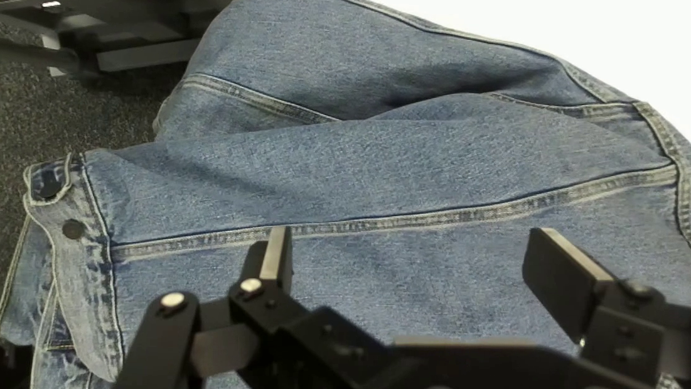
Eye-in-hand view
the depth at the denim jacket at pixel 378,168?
34.0 centimetres.
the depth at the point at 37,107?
109.8 centimetres.
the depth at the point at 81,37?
100.4 centimetres.
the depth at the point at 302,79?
37.7 centimetres.
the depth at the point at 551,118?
33.9 centimetres.
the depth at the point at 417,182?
33.9 centimetres.
